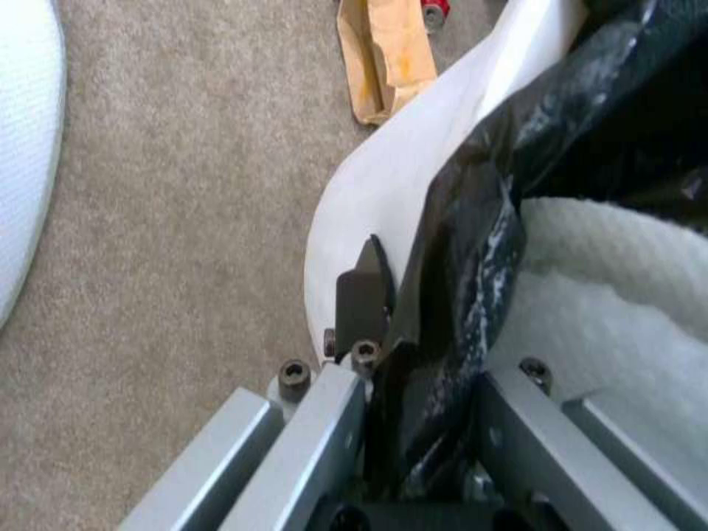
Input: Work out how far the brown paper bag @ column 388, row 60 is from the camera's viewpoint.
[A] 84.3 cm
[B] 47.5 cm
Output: B
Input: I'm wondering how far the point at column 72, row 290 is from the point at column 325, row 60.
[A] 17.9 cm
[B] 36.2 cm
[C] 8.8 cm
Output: B
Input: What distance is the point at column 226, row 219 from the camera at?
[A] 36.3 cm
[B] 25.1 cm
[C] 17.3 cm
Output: A
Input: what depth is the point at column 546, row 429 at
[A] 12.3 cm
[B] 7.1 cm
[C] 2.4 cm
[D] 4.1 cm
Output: B
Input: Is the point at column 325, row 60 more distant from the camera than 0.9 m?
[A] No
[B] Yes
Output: A
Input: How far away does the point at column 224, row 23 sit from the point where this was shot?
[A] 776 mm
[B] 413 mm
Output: B
